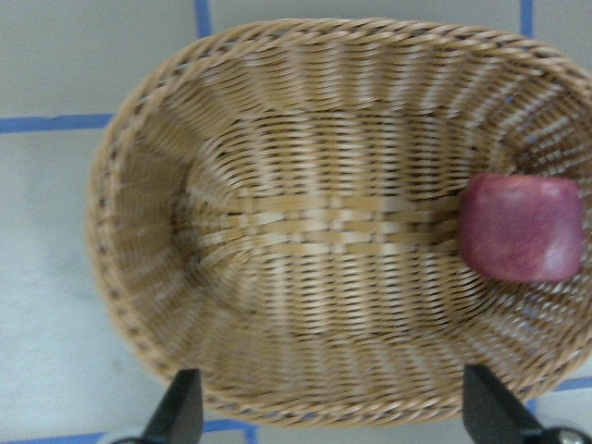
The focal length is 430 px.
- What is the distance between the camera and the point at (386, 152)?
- Approx. 31.0 cm.
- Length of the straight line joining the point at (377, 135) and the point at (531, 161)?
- Approx. 11.9 cm.
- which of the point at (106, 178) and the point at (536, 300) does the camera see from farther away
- The point at (536, 300).
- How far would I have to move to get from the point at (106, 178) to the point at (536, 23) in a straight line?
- Approx. 31.9 cm.
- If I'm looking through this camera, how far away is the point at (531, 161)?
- Approx. 32.2 cm.
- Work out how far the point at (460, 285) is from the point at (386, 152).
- Approx. 11.8 cm.
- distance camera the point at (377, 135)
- Approx. 30.9 cm.
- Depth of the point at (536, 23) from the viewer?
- Approx. 31.7 cm.
